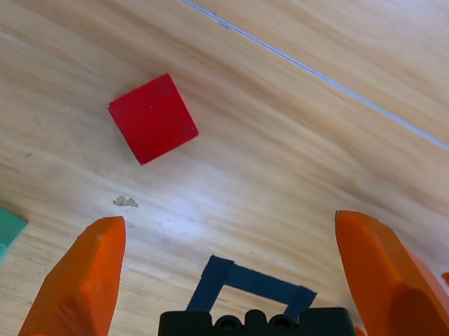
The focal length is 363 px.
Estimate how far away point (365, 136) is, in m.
0.276
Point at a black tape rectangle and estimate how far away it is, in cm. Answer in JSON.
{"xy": [252, 283], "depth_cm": 29.8}
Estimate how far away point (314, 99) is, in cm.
26.1
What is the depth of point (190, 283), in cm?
28.9
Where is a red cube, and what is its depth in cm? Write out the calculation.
Pixel: (152, 117)
Opposite edges: (137, 88), (169, 150)
Size in the image = sqrt((169 - 137)^2 + (150 - 88)^2) = 70 px
Real size: about 4.0 cm
Distance = focal length * real size / size in the image = 363 * 4.0 / 70 = 20.7 cm
